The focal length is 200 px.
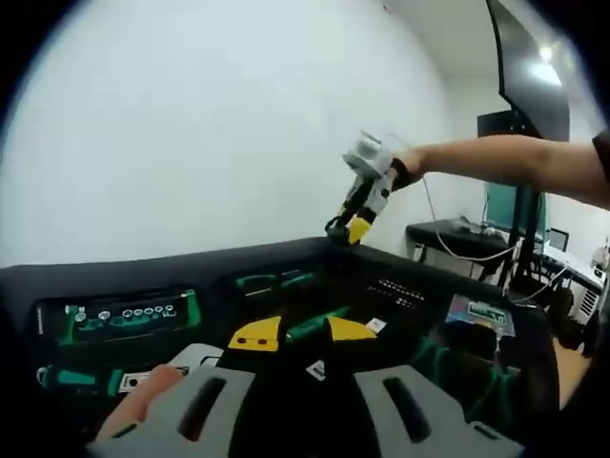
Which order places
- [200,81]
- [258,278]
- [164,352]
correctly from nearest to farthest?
[164,352]
[258,278]
[200,81]

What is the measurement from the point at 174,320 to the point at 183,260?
23.1 centimetres

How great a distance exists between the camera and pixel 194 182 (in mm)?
387

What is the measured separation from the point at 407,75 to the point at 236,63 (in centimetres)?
100.9

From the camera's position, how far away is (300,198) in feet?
1.899

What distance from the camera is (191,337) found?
0.438 ft

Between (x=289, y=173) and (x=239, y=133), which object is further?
(x=289, y=173)

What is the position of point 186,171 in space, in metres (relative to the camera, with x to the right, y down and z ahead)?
(-0.266, -0.124, 0.368)

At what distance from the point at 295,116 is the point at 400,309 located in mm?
527

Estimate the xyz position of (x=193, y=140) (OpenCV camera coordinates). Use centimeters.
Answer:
(-25.2, -19.2, 36.0)

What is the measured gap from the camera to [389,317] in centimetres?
19.6

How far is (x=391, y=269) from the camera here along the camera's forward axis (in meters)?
0.333

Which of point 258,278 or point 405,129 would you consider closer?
point 258,278

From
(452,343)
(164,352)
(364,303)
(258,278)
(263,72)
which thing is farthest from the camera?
(263,72)

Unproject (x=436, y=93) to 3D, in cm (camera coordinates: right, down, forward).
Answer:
(100.3, -106.6, 108.0)

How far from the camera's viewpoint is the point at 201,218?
0.415 metres

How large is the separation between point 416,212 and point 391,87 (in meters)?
0.745

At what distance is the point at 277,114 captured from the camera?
47.3cm

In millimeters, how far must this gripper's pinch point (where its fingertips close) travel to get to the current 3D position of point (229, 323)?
92

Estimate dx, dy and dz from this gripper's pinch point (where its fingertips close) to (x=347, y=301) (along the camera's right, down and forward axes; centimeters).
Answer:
(4.9, 3.8, 10.5)

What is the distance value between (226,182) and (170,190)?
0.136m

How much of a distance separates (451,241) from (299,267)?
97.5cm

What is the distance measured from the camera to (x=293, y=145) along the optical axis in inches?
20.59

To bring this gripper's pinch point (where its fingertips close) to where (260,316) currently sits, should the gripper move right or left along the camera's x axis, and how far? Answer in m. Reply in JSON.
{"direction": "left", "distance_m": 0.046}

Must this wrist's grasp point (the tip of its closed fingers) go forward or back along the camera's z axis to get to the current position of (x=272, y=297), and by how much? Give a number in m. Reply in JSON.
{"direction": "forward", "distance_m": 0.104}

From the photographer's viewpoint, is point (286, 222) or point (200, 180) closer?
point (200, 180)

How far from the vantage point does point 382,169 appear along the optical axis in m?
0.325
